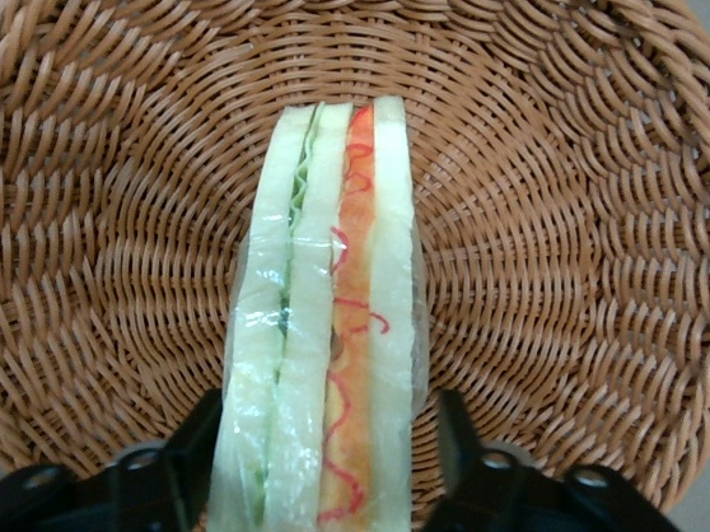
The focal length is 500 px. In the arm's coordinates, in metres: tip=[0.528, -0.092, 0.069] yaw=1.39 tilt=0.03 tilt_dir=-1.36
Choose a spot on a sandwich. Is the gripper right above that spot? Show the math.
Sandwich: at (326, 348)
Spot straight below the gripper: (337, 409)
Gap right in the image: about 0.000 m
Gap up in the image: about 0.033 m
Image right, in the arm's axes = (cos(yaw), sin(yaw)) = (cos(1.39), sin(1.39)) = (0.180, 0.984)
Image up, in the arm's axes = (-sin(yaw), cos(yaw)) = (-0.984, 0.180)
Move = gap right * image right + gap up * image up = 0.000 * (0.180, 0.984) + 0.033 * (-0.984, 0.180) = (-0.032, 0.006) m
Goal = tip + move = (0.528, -0.092) + (-0.032, 0.006) = (0.496, -0.086) m
Distance to move = sqrt((-0.032)^2 + 0.006^2) = 0.033 m
Lined up (within 0.02 m)? 0.033 >= 0.02, so no
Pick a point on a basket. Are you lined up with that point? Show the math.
Basket: at (574, 192)
Spot straight below the gripper: (337, 409)
Gap right in the image: about 0.095 m
Gap up in the image: about 0.067 m
Image right, in the arm's axes = (cos(yaw), sin(yaw)) = (cos(1.39), sin(1.39)) = (0.180, 0.984)
Image up, in the arm's axes = (-sin(yaw), cos(yaw)) = (-0.984, 0.180)
Move = gap right * image right + gap up * image up = 0.095 * (0.180, 0.984) + 0.067 * (-0.984, 0.180) = (-0.049, 0.106) m
Goal = tip + move = (0.528, -0.092) + (-0.049, 0.106) = (0.479, 0.014) m
Distance to move = sqrt((-0.049)^2 + 0.106^2) = 0.117 m
Lined up (within 0.02 m)? 0.117 >= 0.02, so no
